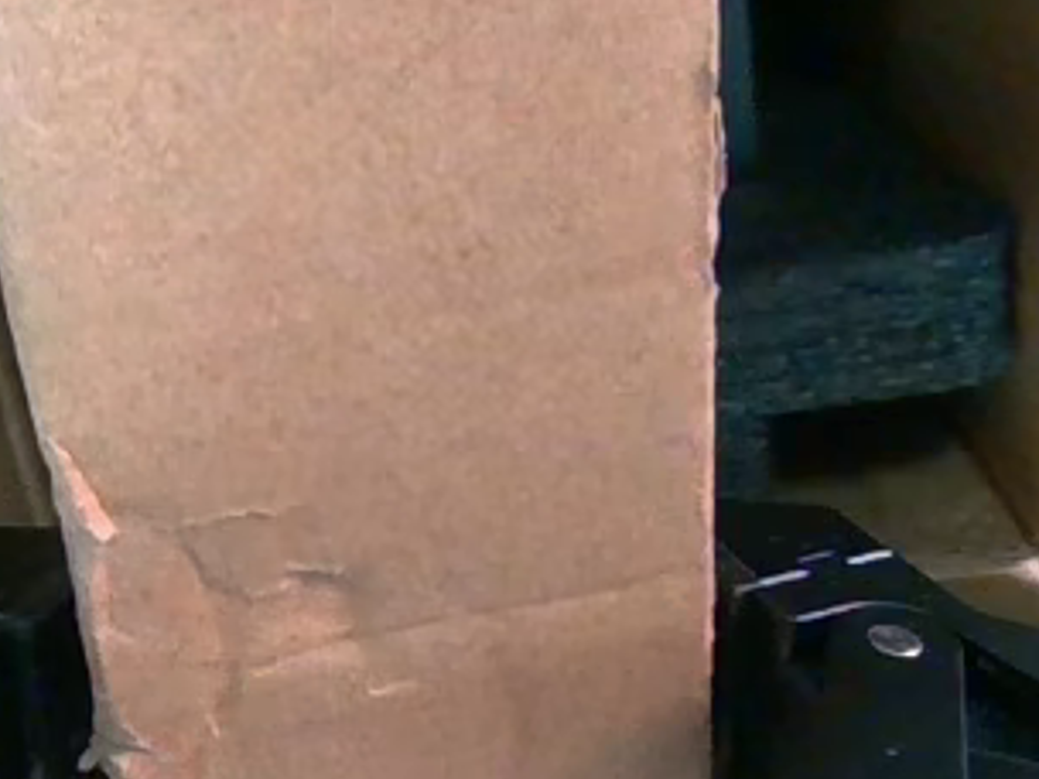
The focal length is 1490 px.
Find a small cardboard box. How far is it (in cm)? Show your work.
Location: (360, 193)
Edge pixels: (17, 341), (707, 340)
Apparent size = sqrt((707 - 17)^2 + (341 - 340)^2) = 690 px
Physical size ≈ 5.4 cm
Depth = focal length * physical size / apparent size = 1490 * 5.4 / 690 = 11.7 cm
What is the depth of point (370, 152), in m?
0.11
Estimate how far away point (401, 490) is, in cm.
12.1
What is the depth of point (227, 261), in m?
0.11
